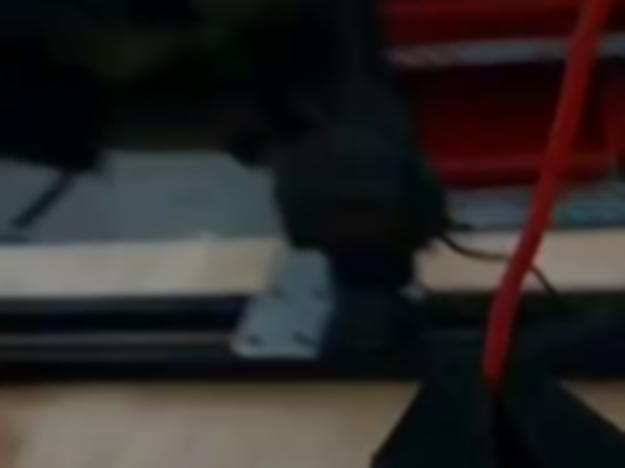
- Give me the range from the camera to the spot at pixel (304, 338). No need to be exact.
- about 51 cm
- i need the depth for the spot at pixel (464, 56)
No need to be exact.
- about 174 cm
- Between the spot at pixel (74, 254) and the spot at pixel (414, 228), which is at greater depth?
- the spot at pixel (74, 254)
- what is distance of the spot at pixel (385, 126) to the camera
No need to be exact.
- about 43 cm
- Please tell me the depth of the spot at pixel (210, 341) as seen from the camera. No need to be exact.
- about 54 cm
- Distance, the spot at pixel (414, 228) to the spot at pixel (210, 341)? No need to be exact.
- about 16 cm
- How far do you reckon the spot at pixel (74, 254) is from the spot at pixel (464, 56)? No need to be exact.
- about 122 cm
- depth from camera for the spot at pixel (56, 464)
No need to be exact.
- about 48 cm
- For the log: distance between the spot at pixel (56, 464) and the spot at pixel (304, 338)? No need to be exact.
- about 15 cm
